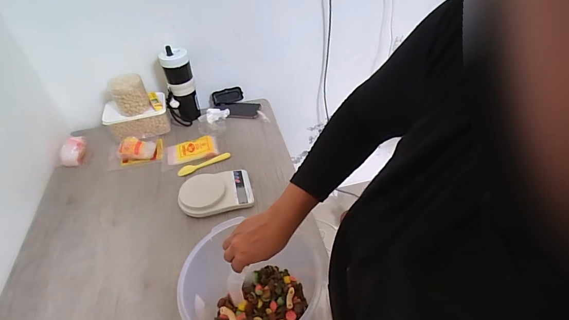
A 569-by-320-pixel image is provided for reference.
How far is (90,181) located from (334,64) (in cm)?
97.5

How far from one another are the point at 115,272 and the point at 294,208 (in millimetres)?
443

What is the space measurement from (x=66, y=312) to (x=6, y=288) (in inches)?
6.43

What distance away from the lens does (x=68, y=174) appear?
923 millimetres

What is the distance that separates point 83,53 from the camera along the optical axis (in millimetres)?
927

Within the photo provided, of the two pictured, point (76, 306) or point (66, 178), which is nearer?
point (76, 306)

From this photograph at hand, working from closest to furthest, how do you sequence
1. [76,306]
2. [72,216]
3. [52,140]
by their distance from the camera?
[76,306]
[72,216]
[52,140]

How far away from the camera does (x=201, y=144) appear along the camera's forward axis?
3.239 feet

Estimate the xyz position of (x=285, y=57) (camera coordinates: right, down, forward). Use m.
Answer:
(0.005, -0.412, 1.303)

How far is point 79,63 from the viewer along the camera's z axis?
953 mm

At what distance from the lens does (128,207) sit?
0.824m

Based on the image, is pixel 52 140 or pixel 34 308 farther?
pixel 52 140

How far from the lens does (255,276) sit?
62.3cm

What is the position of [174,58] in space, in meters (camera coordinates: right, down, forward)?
(-0.330, -0.303, 0.966)

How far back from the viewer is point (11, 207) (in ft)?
3.556

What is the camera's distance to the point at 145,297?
653mm

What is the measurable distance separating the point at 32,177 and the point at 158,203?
606mm

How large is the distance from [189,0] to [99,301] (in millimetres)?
804

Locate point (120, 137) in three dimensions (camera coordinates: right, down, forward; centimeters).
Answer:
(-52.0, -7.1, 102.2)

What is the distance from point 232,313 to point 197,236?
0.226 m

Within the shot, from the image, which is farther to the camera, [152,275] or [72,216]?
[72,216]

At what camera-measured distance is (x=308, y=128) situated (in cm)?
141.8

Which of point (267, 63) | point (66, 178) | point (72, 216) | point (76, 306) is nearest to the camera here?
point (76, 306)
